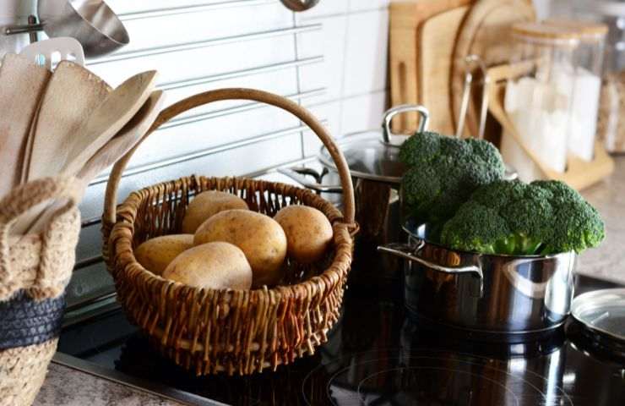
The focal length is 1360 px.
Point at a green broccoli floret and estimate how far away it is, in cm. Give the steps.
Position in the image: (524, 221)
Endpoints: (445, 222), (600, 219)
Span in the image = sqrt((600 - 445)^2 + (222 - 219)^2) = 155 px
Actual span: about 17.4 cm
Distance = focal length * actual span / span in the image = 1360 * 17.4 / 155 = 152.7 cm
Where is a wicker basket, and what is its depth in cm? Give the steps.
Position in the image: (226, 312)
Endpoints: (138, 145), (295, 358)
Span in the image = sqrt((295 - 138)^2 + (358 - 145)^2) = 265 px
Actual span: about 27.2 cm
Distance = focal length * actual span / span in the image = 1360 * 27.2 / 265 = 139.6 cm
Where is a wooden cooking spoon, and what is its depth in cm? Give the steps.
Position in the image: (96, 133)
Endpoints: (15, 229), (150, 70)
Span in the image = sqrt((150 - 15)^2 + (229 - 70)^2) = 209 px
Actual span: about 19.9 cm
Distance = focal length * actual span / span in the image = 1360 * 19.9 / 209 = 129.5 cm
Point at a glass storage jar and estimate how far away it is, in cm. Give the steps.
Position in the image: (541, 97)
Endpoints: (533, 178), (548, 24)
Span in the image = sqrt((548 - 533)^2 + (178 - 24)^2) = 155 px
Actual span: about 27.9 cm
Distance = focal length * actual span / span in the image = 1360 * 27.9 / 155 = 244.8 cm
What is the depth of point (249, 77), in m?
1.821
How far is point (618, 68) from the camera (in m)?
2.825
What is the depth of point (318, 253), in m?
1.487
